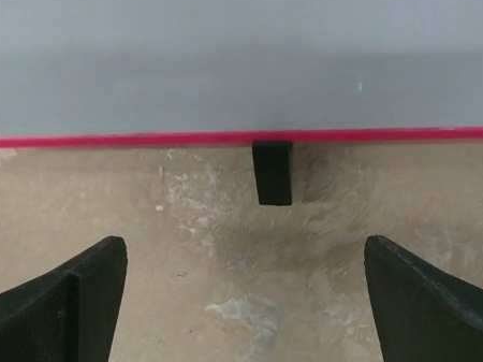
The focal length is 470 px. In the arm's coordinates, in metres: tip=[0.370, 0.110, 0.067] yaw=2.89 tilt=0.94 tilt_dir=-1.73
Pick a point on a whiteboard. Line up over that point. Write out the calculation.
Whiteboard: at (34, 34)
Spot straight below the gripper: (262, 237)
Offset right in the picture ≈ -0.063 m
Offset up in the picture ≈ 0.065 m
Picture right, in the arm's axes = (cos(yaw), sin(yaw)) = (cos(2.89), sin(2.89)) = (-0.969, 0.249)
Picture up, in the arm's axes = (-sin(yaw), cos(yaw)) = (-0.249, -0.969)
Move = offset right × picture right + offset up × picture up = -0.063 × (-0.969, 0.249) + 0.065 × (-0.249, -0.969) = (0.045, -0.079) m
Target = tip + move = (0.370, 0.110) + (0.045, -0.079) = (0.415, 0.031) m
Length of the move = √(0.045² + (-0.079)²) = 0.091 m
Lined up before the move (within 0.02 m)? 0.091 ≥ 0.02, so no
